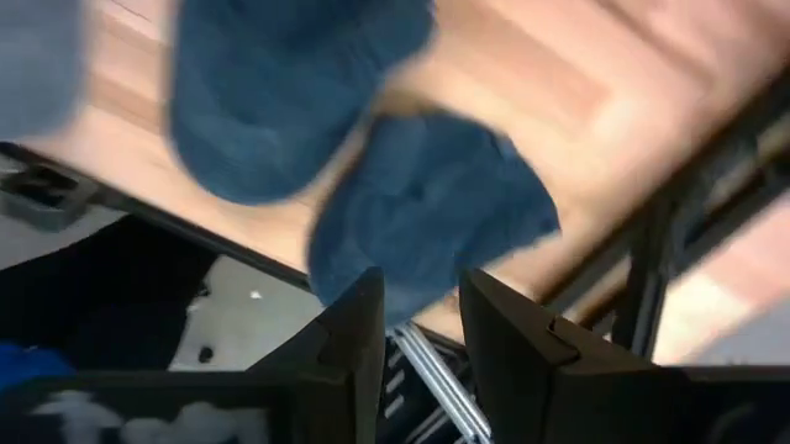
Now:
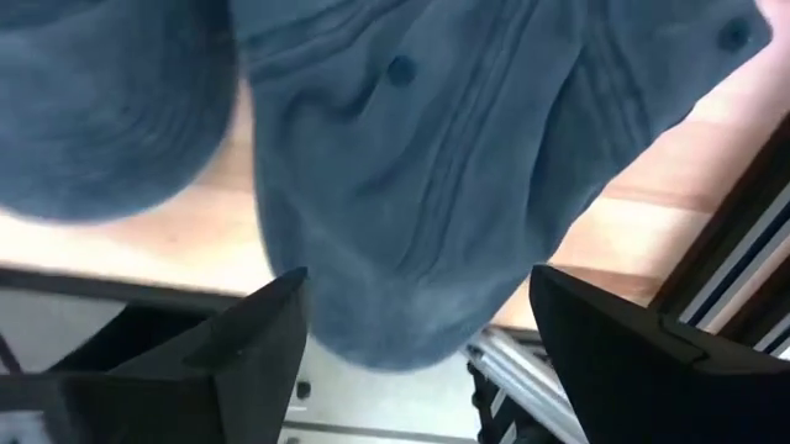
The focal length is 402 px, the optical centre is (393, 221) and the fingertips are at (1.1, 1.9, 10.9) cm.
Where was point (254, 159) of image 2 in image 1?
[325, 196]
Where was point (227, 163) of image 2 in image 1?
[308, 192]
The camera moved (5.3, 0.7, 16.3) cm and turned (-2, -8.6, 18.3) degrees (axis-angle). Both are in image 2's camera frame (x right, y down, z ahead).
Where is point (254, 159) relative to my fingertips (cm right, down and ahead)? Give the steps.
Match in image 1: (325, 196)
Lens distortion: small
Without the rotation = (325, 196) rotated by (2, 8.6, -18.3) degrees = (378, 195)
Disparity in x = 378 - 254 = 124 px
Pixels from centre = 378 - 393 = -15 px
Depth = (focal length × move right - pixels from centre × move ahead) / disparity = (402 × 5.3 - (-15) × 16.3) / 124 = (2130.6 - (-244.5)) / 124 = 2375.1 / 124 = 19.2 cm
Right of the camera = (x - centre x) × depth / focal length = (254 - 393) × 19.2 / 402 = -6.6 cm
Down from the camera = (y - centre y) × depth / focal length = (159 - 221) × 19.2 / 402 = -3.0 cm
Offset = (right, down, depth) - fingertips = (-6.6, -3.0, 19.2) - (1.1, 1.9, 10.9) = (-7.7, -4.9, 8.3) cm
Between the fingers? no
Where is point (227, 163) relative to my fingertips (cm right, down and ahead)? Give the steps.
Match in image 1: (308, 192)
Lens distortion: small
Without the rotation = (308, 192) rotated by (2, 8.6, -18.3) degrees = (362, 197)
Disparity in x = 362 - 227 = 135 px
Pixels from centre = 362 - 393 = -31 px
Depth = (focal length × move right - pixels from centre × move ahead) / disparity = (402 × 5.3 - (-31) × 16.3) / 135 = (2130.6 - (-505.3)) / 135 = 2635.9 / 135 = 19.5 cm
Right of the camera = (x - centre x) × depth / focal length = (227 - 393) × 19.5 / 402 = -8.1 cm
Down from the camera = (y - centre y) × depth / focal length = (163 - 221) × 19.5 / 402 = -2.8 cm
Offset = (right, down, depth) - fingertips = (-8.1, -2.8, 19.5) - (1.1, 1.9, 10.9) = (-9.2, -4.7, 8.6) cm
Between the fingers? no
